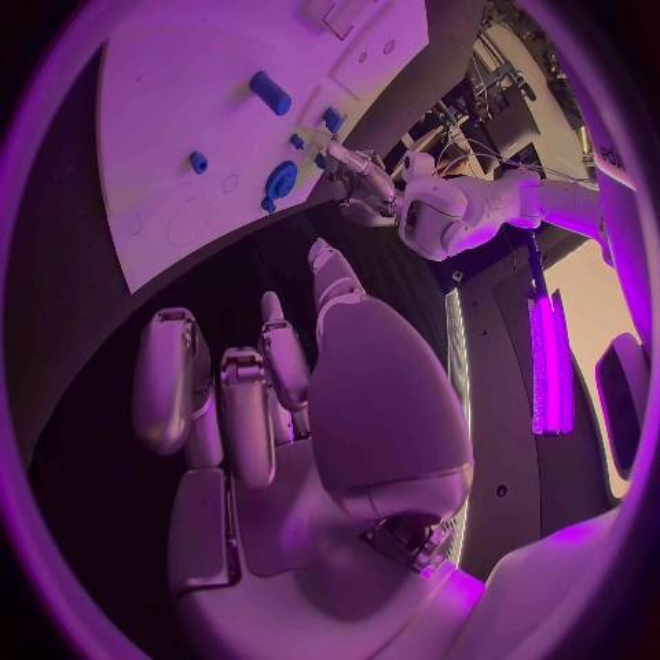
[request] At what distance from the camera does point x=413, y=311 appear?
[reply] 148.8 centimetres
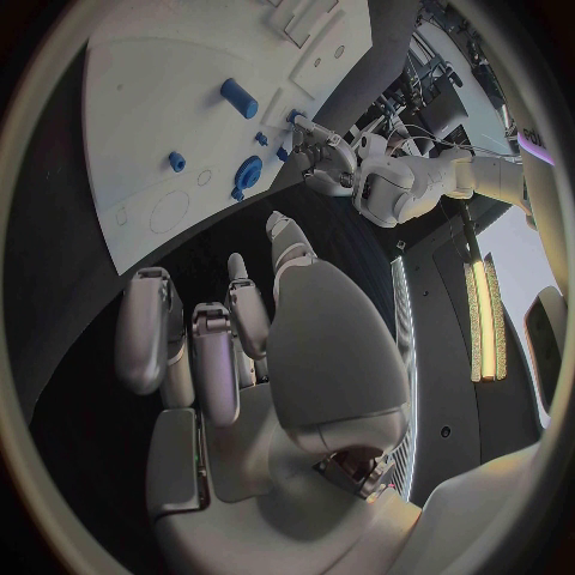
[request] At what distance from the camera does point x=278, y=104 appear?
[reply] 17.4 centimetres
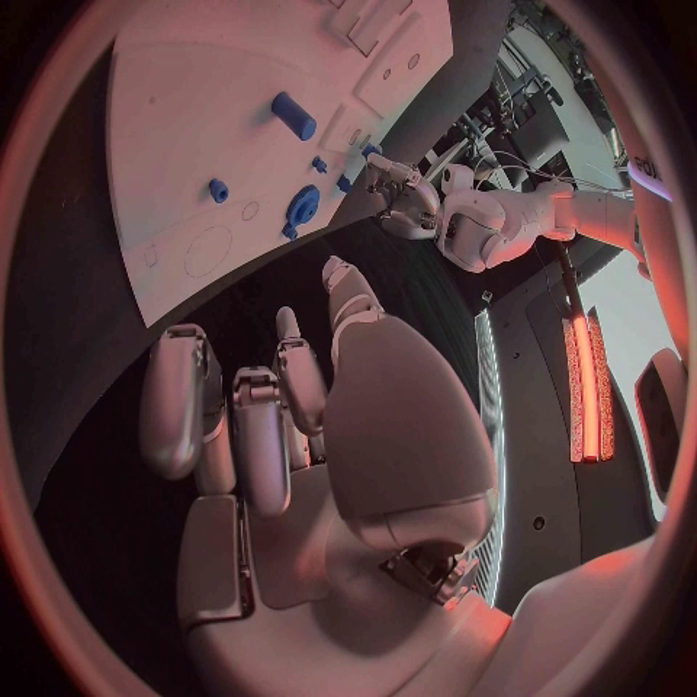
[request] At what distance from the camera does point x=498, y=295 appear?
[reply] 218.9 centimetres
